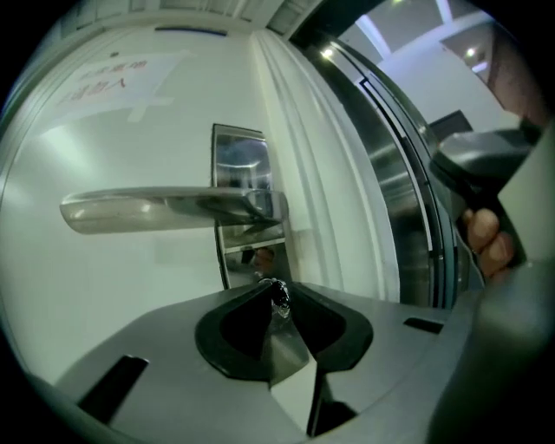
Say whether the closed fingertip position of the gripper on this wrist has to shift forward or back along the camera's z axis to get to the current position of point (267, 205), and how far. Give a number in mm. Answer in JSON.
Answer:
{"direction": "back", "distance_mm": 38}

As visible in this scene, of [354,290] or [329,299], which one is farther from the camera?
[354,290]

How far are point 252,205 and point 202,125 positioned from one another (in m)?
0.140

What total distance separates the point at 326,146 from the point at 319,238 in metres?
0.128

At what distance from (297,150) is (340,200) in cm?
8.0

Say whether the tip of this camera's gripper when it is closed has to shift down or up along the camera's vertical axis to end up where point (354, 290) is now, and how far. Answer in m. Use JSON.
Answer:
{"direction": "down", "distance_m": 0.032}

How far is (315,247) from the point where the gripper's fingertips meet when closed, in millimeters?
41

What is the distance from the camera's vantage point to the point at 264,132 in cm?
16.2

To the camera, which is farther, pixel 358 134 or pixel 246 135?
pixel 358 134

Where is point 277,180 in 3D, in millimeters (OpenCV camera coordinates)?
(-3, -45, 149)

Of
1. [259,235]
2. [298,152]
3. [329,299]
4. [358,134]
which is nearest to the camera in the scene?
[329,299]

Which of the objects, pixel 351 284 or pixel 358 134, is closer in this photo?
pixel 351 284

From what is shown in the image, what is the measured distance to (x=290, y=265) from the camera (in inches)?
5.20

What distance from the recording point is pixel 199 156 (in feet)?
0.372

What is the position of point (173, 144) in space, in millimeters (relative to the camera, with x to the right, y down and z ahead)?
(-109, -77, 101)

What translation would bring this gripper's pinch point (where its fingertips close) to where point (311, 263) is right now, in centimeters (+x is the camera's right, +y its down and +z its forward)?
(2.5, -0.9, 1.7)

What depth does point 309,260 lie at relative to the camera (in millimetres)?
129

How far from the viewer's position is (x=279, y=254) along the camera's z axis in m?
0.122

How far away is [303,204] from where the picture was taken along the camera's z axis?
134mm

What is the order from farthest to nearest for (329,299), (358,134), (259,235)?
(358,134), (259,235), (329,299)

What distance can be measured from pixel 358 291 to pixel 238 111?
0.946 ft

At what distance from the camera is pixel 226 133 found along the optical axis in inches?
5.17

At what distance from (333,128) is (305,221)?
16.8 centimetres

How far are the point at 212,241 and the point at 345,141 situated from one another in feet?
0.730

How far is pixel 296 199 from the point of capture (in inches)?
5.55

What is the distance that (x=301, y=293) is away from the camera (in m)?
0.083

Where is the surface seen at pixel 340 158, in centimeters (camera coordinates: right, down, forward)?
(8.6, -8.7, 16.7)
